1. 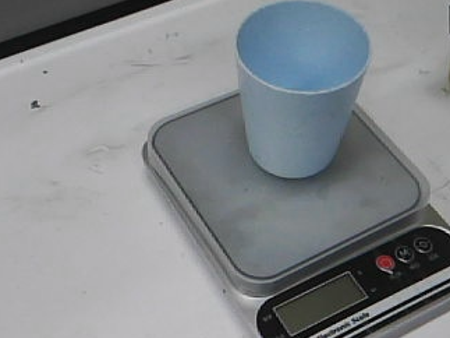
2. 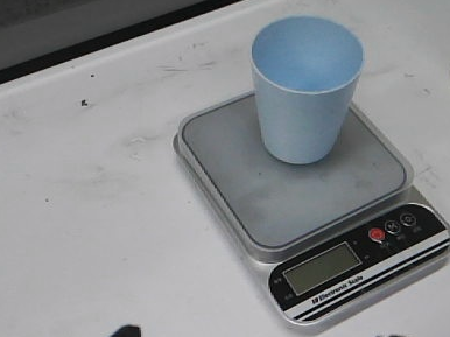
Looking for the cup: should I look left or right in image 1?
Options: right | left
right
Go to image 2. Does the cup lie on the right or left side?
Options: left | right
right
